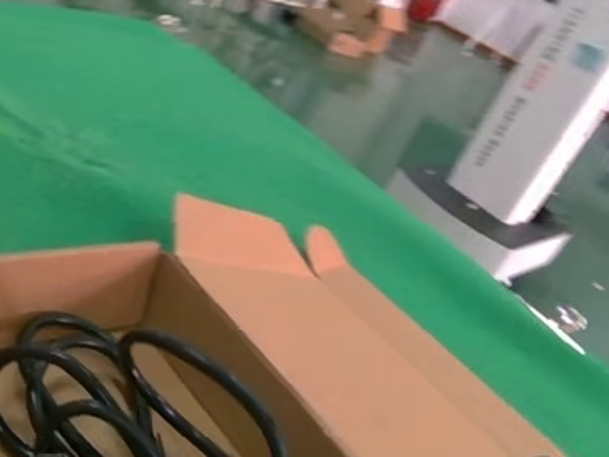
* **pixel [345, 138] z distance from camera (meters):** 3.41
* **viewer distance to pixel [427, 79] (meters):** 5.19
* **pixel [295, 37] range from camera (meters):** 4.78
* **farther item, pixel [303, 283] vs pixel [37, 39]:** pixel [37, 39]
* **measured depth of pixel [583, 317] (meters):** 2.74
